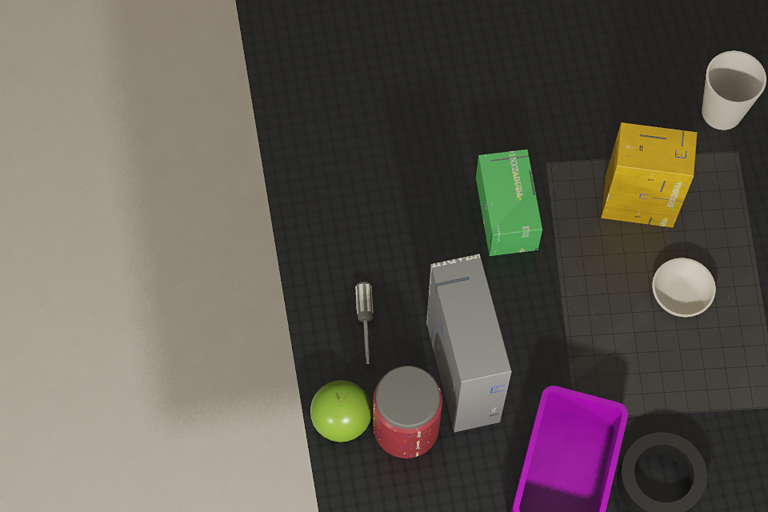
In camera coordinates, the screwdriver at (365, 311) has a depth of 2.27 m.
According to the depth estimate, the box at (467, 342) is 2.05 m from the camera.
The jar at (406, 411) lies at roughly 2.09 m from the camera.
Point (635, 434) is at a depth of 2.22 m.
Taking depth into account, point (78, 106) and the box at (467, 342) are 1.65 m apart.
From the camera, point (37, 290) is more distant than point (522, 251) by 1.00 m.
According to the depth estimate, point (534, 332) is 2.28 m from the camera.
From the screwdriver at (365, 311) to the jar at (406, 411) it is 0.22 m.
